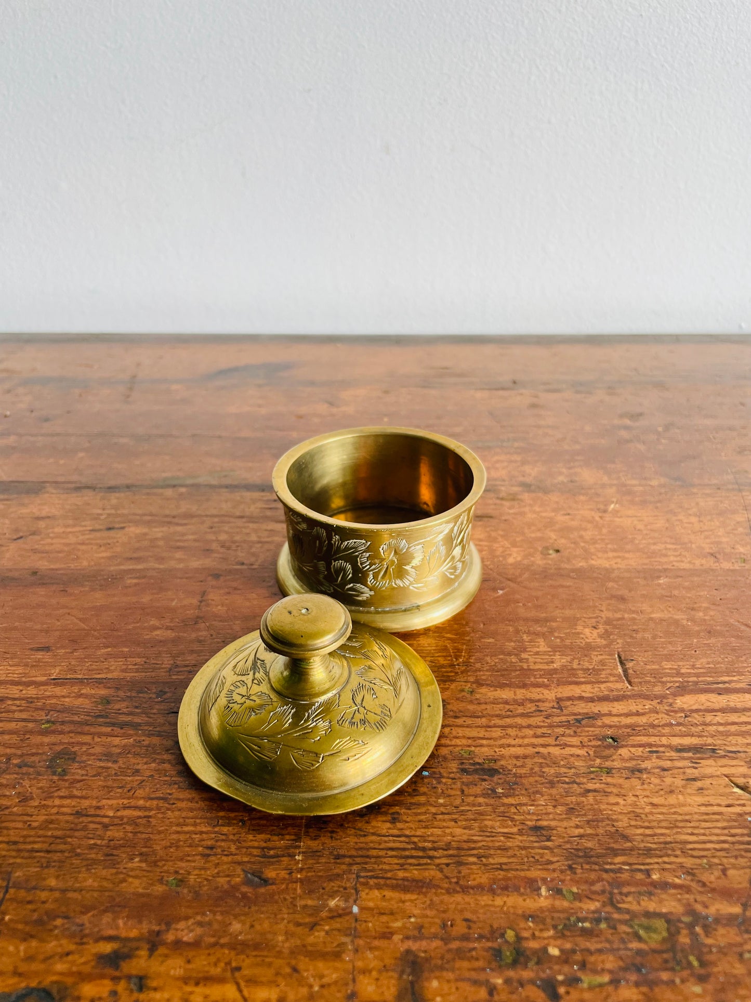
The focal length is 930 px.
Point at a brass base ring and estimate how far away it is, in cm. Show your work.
Location: (398, 615)
Endpoints: (280, 589), (469, 601)
Apparent size = √((469 − 280)² + (601 − 589)²) = 189 px
Actual size ≈ 7.4 cm
Depth = focal length × actual size ÷ apparent size = 930 × 7.4 ÷ 189 = 36.4 cm
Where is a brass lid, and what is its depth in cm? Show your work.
Location: (311, 713)
Endpoints: (178, 727), (438, 697)
Apparent size = √((438 − 178)² + (727 − 697)²) = 262 px
Actual size ≈ 8.3 cm
Depth = focal length × actual size ÷ apparent size = 930 × 8.3 ÷ 262 = 29.5 cm
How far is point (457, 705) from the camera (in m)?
0.327
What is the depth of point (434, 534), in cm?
33.8
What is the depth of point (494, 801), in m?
0.292
